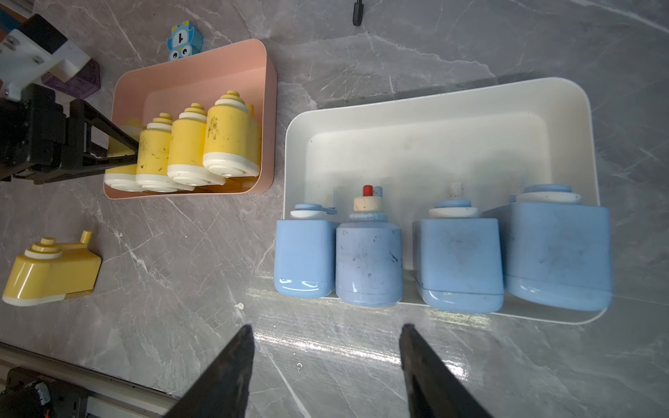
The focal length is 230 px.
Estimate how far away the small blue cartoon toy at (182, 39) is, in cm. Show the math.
Physical span ≈ 5.9 cm
Edges: (167, 44), (201, 34)
Span in the image = √((201 − 167)² + (44 − 34)²) = 35 px
Distance = focal length × physical span / span in the image = 230 × 5.9 / 35 = 38.8 cm
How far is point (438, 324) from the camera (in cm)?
23.8
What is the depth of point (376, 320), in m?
0.256
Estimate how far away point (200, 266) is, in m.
0.331
